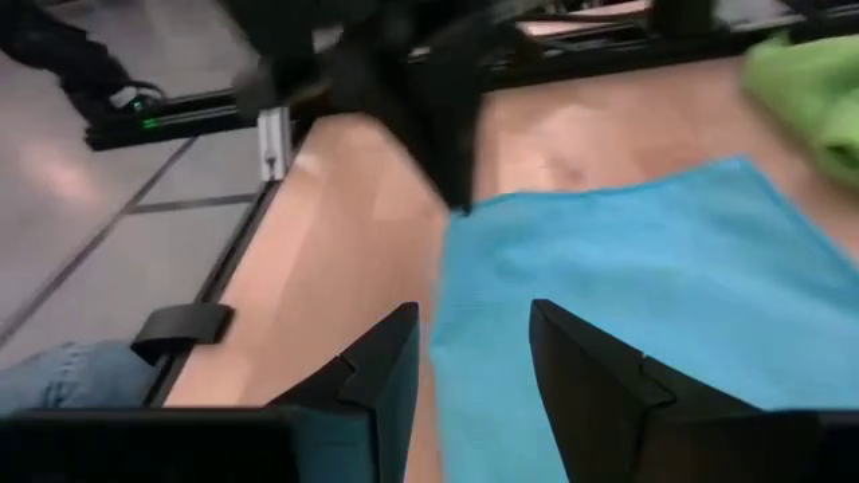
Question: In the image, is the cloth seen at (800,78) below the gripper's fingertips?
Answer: No.

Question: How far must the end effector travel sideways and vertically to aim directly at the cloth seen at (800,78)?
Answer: The move is 0.224 m right and 0.058 m up.

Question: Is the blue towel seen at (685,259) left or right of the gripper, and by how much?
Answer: Looks like 0.125 m right.

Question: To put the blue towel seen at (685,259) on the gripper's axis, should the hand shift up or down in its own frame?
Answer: For pointing at the blue towel seen at (685,259), the required vertical shift in the gripper's frame is down.

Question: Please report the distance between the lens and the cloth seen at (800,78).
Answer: The camera is 0.275 m from the cloth seen at (800,78).

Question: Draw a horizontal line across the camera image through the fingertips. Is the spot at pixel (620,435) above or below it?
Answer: In the camera image, the spot at pixel (620,435) is below the fingertips.

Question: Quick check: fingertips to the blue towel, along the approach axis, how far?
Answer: I'd say 0.119 m.

